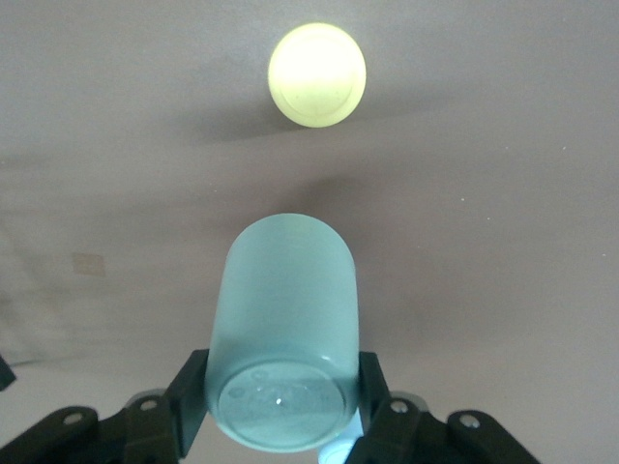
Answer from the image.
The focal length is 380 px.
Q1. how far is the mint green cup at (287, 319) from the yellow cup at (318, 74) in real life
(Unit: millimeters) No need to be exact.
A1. about 143 mm

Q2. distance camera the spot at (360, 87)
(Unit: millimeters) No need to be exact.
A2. about 217 mm

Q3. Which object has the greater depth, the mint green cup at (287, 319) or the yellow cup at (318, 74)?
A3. the yellow cup

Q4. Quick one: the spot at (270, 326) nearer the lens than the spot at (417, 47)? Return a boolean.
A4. true

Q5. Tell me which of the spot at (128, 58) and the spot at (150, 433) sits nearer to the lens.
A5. the spot at (150, 433)

